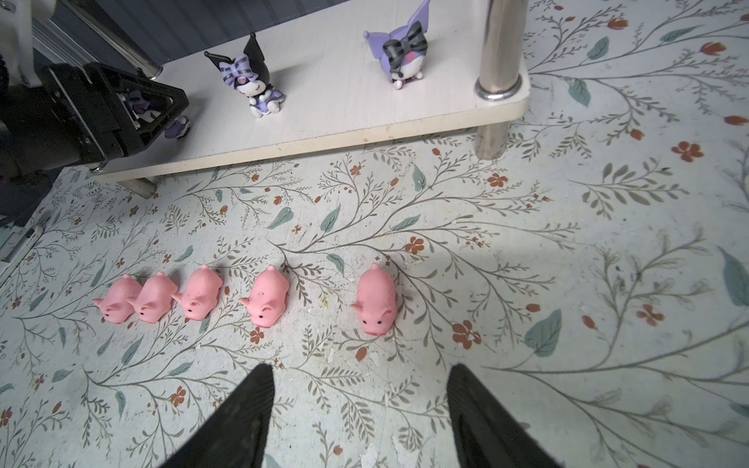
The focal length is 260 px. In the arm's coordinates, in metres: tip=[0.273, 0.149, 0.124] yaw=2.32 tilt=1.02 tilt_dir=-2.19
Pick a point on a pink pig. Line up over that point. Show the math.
Pink pig: pixel (266, 301)
Where the gripper would land: (407, 382)
Offset right in the image ≈ -0.110 m
Offset up in the image ≈ 0.059 m
Image right, in the arm's axes = (cos(yaw), sin(yaw)) = (cos(2.32), sin(2.32)) = (-0.681, 0.732)
Image up, in the arm's axes = (-sin(yaw), cos(yaw)) = (-0.732, -0.681)
Move = offset right × image right + offset up × image up = -0.110 × (-0.681, 0.732) + 0.059 × (-0.732, -0.681) = (0.032, -0.121) m
Goal = tip + move = (0.273, 0.149) + (0.032, -0.121) = (0.305, 0.028) m
Length of the move = √(0.032² + (-0.121)²) = 0.125 m
Lined up before moving (within 0.02 m)? 0.125 ≥ 0.02, so no
